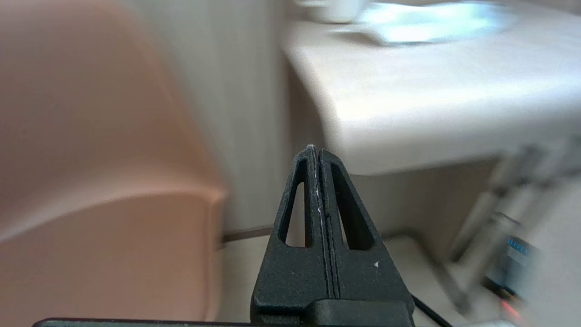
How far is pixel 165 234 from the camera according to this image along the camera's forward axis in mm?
542

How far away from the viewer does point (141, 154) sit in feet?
1.890

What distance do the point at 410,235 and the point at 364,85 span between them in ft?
2.678

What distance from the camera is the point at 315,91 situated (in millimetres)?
310

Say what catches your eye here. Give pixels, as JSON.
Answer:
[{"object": "bag", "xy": [431, 24]}]

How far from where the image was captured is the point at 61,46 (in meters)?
0.434

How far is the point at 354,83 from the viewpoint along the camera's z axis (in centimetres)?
31.0

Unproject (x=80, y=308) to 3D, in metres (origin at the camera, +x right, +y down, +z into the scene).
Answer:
(-0.334, 0.227, 0.454)

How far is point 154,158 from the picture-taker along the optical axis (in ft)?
1.932

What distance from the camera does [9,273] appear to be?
1.628ft

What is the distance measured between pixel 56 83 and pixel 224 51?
0.281 meters

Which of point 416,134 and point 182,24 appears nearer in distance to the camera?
point 416,134

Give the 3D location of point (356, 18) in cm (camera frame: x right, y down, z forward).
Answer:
(10.7, -24.4, 49.0)

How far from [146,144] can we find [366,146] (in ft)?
1.479

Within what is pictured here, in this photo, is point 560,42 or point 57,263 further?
point 57,263

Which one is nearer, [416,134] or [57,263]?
[416,134]

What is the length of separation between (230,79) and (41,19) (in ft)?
1.004

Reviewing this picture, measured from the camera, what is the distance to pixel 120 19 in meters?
0.446
